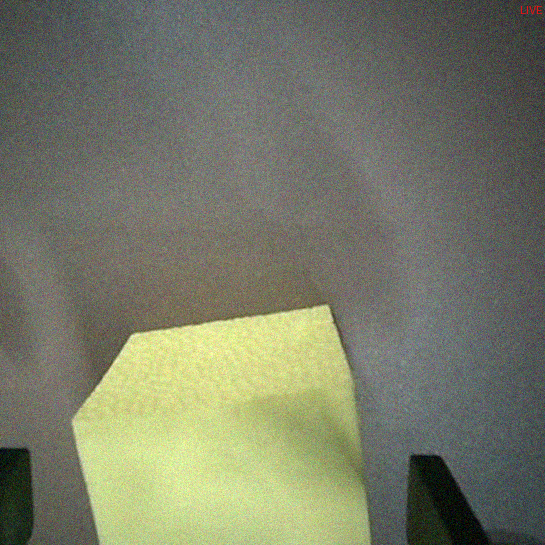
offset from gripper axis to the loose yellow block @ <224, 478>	0.3 centimeters to the right, 1.6 centimeters up
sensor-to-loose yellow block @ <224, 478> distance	13.3 centimeters
